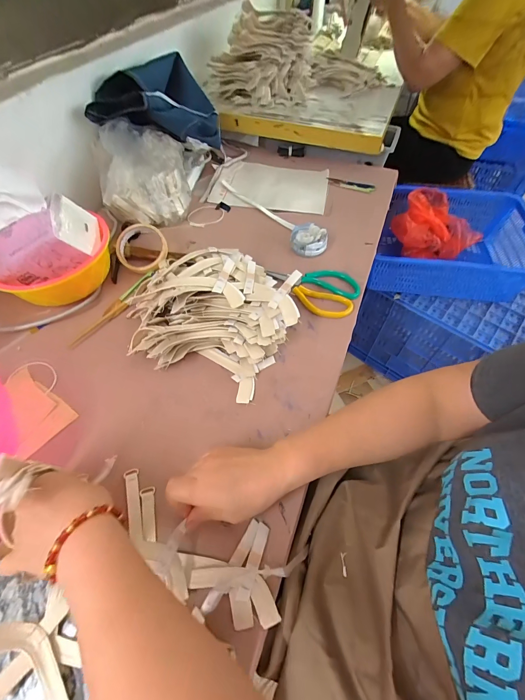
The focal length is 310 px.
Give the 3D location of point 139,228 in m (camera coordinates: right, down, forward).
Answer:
(-0.229, -0.224, 0.577)

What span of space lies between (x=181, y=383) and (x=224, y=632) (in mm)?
285

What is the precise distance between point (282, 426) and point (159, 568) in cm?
20.3

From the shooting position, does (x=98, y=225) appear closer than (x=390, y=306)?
Yes

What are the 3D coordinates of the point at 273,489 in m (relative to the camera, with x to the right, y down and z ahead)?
(0.011, 0.140, 0.313)

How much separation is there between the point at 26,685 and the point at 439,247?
116.2 cm

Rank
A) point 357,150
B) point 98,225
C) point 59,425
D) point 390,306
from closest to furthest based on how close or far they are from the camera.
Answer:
1. point 59,425
2. point 98,225
3. point 357,150
4. point 390,306

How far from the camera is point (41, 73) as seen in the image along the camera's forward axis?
0.549 m

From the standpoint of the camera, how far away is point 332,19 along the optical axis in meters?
1.042

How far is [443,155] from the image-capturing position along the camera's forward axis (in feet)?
3.446

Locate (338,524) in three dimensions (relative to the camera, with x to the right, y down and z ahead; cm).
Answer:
(9.7, 22.1, 39.4)

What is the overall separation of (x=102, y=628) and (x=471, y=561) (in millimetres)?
257

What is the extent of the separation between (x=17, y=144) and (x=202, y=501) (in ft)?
2.028

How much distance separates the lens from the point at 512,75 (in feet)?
2.609

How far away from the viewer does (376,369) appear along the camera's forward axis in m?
1.255

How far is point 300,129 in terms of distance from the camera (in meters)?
0.743

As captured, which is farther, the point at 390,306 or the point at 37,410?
the point at 390,306

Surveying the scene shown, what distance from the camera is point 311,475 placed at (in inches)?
12.67

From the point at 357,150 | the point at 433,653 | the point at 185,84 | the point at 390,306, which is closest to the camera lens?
the point at 433,653

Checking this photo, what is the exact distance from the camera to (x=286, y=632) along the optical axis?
341 mm

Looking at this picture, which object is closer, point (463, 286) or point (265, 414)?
point (265, 414)

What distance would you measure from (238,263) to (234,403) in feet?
0.742

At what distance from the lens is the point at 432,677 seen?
286 millimetres
